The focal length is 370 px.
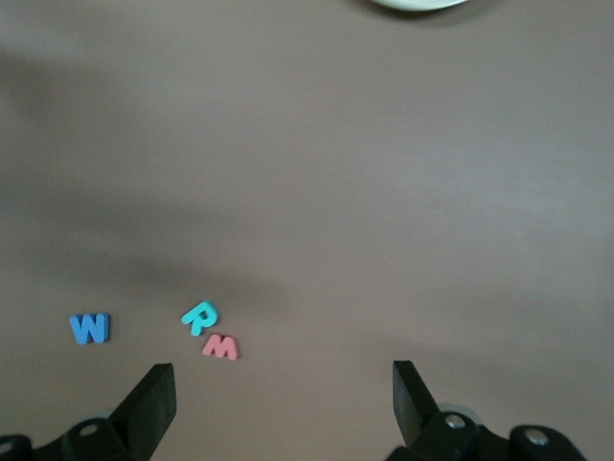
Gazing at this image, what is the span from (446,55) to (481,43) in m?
0.035

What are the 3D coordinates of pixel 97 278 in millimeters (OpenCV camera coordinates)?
(-227, 49, 395)

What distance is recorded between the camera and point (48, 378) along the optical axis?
16.06 inches

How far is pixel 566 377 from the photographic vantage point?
38.7cm

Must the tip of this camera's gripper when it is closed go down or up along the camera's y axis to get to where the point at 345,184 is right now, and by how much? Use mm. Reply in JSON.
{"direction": "up", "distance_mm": 108}

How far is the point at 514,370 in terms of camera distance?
0.389 metres

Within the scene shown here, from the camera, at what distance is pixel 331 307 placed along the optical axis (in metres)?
0.389

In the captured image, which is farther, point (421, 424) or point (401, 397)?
point (401, 397)

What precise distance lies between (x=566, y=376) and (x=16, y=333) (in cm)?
59.5

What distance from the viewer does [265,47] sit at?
1.205 ft

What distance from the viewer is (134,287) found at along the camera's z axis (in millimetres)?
394

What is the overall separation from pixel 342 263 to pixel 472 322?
14.9cm

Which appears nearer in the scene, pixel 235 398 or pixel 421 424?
pixel 421 424

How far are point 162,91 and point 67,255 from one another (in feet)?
0.661

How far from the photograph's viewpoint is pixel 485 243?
1.239 ft

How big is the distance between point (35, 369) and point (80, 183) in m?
0.213

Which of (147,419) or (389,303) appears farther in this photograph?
(389,303)

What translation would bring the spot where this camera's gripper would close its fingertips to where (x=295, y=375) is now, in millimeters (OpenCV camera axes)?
(-4, 94, 234)

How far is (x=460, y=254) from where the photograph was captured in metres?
0.380

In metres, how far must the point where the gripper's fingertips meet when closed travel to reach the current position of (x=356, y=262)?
0.230

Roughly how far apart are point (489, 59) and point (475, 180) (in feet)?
0.389

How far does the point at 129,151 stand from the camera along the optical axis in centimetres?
38.1

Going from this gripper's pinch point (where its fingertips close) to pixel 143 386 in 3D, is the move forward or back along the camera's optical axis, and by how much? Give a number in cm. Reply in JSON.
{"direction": "back", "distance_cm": 3.6}

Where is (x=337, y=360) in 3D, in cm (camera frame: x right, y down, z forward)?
(3.0, 13.7, 39.4)

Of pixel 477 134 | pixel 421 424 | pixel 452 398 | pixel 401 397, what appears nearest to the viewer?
pixel 421 424

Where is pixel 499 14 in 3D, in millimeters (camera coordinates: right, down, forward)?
(185, -211, 357)

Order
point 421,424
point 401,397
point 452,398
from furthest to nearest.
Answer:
point 452,398 → point 401,397 → point 421,424
